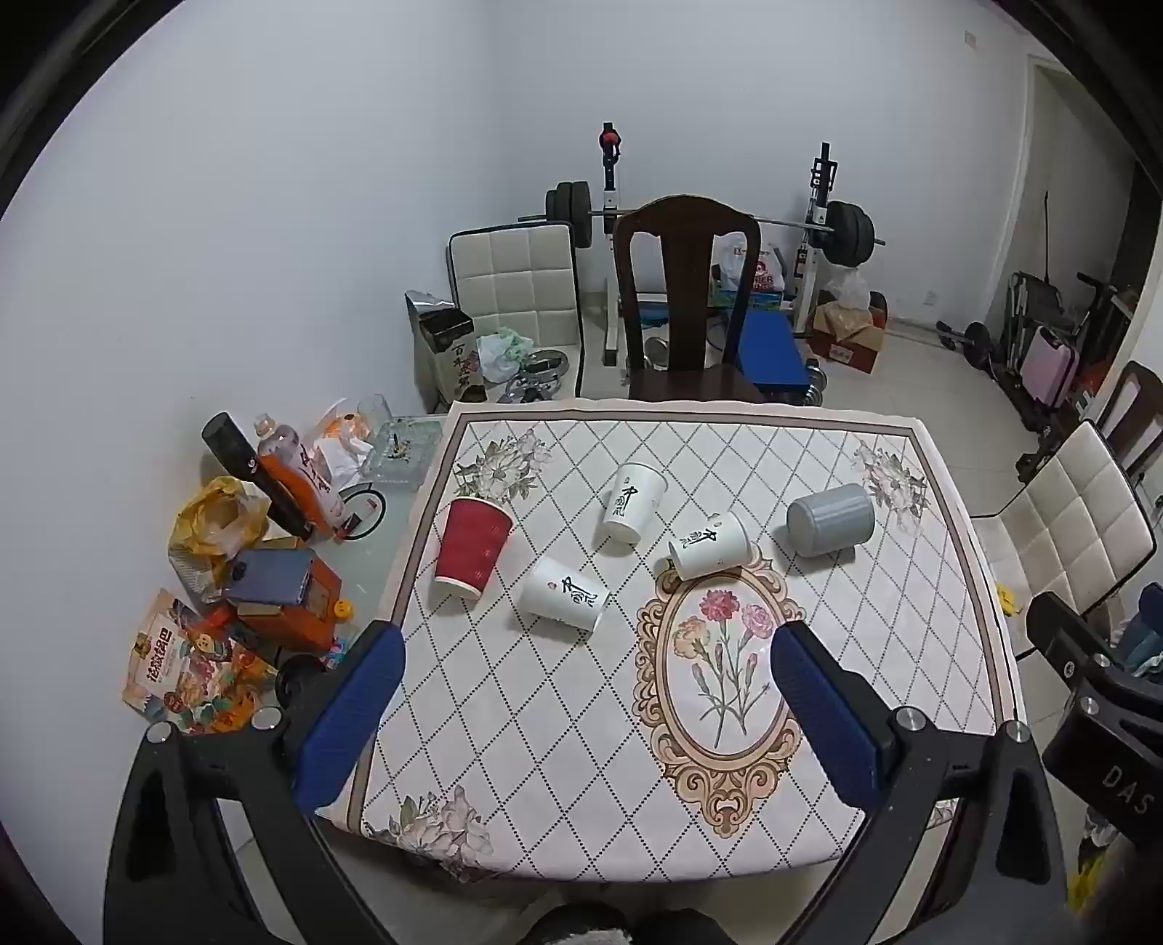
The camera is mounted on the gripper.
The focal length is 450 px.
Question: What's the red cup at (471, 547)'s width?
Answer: About 7.5 cm.

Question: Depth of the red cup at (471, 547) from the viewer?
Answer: About 52.7 cm.

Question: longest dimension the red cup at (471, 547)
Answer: About 11.6 cm.

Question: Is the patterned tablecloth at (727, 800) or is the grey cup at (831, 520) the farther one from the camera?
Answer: The grey cup.

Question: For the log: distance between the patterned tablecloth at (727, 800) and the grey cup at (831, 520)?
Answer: About 34.8 cm.

